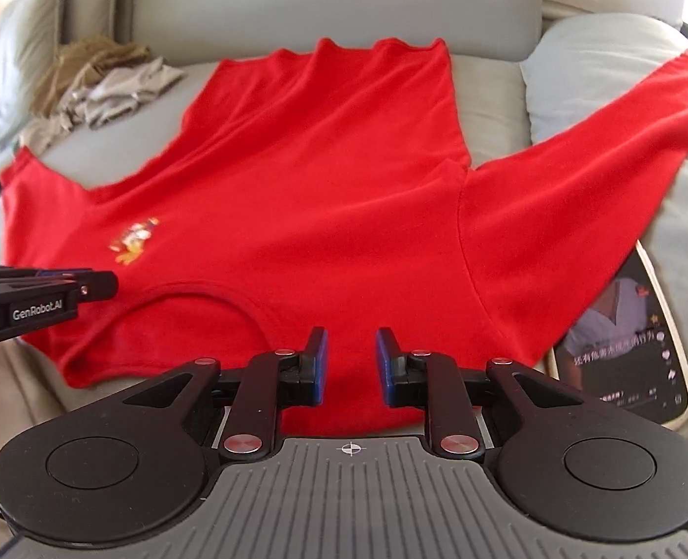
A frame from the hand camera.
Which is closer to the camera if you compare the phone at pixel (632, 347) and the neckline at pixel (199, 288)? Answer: It's the phone.
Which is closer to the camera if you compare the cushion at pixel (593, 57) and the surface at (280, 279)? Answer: It's the surface at (280, 279).
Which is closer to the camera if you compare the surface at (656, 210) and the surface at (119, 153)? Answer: It's the surface at (656, 210).
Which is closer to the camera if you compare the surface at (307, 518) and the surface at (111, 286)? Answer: It's the surface at (307, 518).
